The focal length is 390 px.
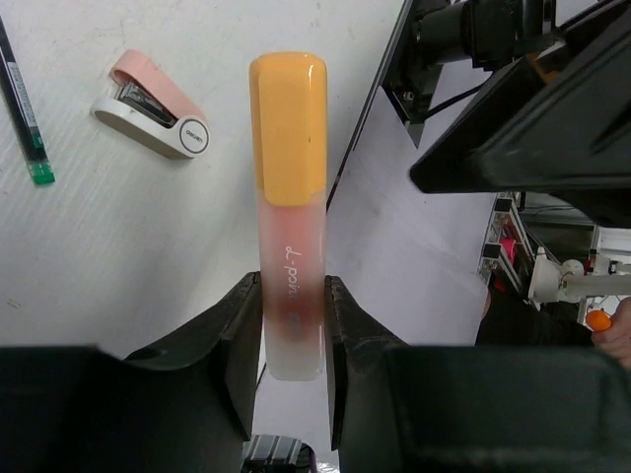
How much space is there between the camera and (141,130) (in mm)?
219

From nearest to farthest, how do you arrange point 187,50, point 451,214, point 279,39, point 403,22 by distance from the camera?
point 187,50 → point 279,39 → point 403,22 → point 451,214

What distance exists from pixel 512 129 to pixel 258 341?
0.10m

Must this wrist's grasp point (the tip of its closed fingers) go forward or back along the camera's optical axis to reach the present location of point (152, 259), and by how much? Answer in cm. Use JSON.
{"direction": "forward", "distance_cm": 10.6}

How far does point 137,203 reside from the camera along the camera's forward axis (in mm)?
245

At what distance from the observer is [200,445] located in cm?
6.9

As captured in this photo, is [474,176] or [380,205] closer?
[474,176]

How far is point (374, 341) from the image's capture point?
8.3 centimetres

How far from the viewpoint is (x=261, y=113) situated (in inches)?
4.43

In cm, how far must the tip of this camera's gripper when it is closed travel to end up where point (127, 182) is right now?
14.8

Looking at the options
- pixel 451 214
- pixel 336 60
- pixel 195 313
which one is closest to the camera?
pixel 195 313

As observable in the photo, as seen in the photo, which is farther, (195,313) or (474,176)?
(195,313)

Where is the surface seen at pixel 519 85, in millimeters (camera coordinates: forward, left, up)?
(167, -92, 68)

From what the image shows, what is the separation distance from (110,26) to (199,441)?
241mm

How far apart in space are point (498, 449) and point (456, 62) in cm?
66.1

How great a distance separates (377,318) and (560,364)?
0.47m

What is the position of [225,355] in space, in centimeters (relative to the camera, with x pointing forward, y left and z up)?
(7.9, 1.7, -2.4)

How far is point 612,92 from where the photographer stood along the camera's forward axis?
11.4cm

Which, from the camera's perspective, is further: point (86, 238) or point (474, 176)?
point (86, 238)

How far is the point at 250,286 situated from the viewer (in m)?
0.13

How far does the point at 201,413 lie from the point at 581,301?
47.13 inches

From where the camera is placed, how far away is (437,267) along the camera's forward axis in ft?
2.02

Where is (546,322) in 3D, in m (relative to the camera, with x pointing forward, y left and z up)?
(0.918, -0.571, -0.197)

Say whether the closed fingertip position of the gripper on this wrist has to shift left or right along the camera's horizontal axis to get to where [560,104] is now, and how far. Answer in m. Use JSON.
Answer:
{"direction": "right", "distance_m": 0.081}

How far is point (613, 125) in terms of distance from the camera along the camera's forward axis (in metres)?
0.12

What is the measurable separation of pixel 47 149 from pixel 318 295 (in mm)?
171

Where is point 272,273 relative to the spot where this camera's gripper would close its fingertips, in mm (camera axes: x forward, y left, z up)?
(-15, 7, 5)
